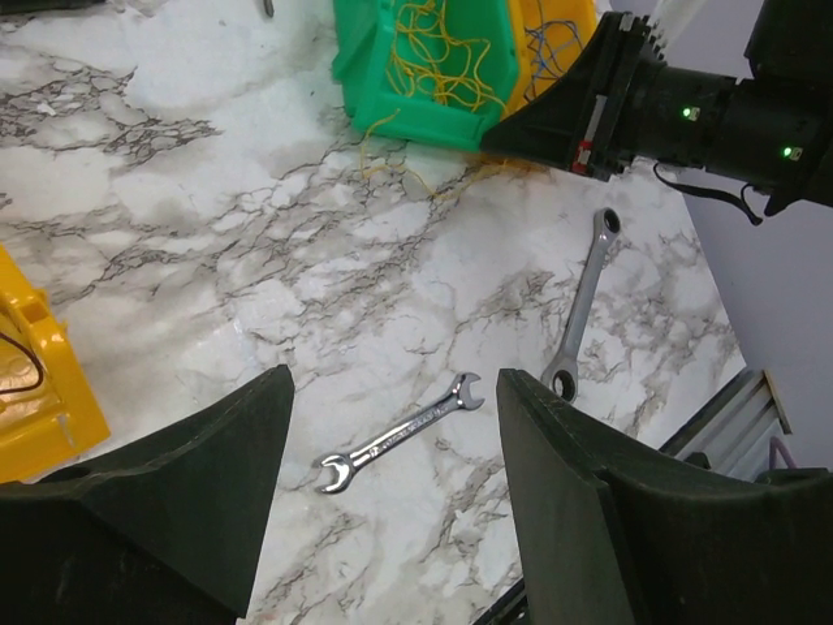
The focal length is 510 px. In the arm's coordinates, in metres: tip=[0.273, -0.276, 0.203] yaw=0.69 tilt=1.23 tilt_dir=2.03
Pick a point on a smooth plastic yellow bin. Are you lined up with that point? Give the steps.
Smooth plastic yellow bin: pixel (50, 422)
Where the gripper would land, going straight down: (235, 426)
Error right in the picture ≈ -0.088 m
Error up in the picture ≈ -0.006 m
Picture right, in the arm's axes = (cos(yaw), sin(yaw)) = (cos(0.69), sin(0.69)) = (0.771, 0.637)
Picture up, in the arm's axes = (-sin(yaw), cos(yaw)) = (-0.637, 0.771)
Move = error right · picture right + error up · picture up = -0.088 · (0.771, 0.637) + (-0.006) · (-0.637, 0.771) = (-0.064, -0.061) m
Goal = tip + move = (0.273, -0.276) + (-0.064, -0.061) = (0.209, -0.337) m
Distance to move = √((-0.064)² + (-0.061)²) = 0.088 m
Lined up (within 0.02 m)? 0.088 ≥ 0.02, so no
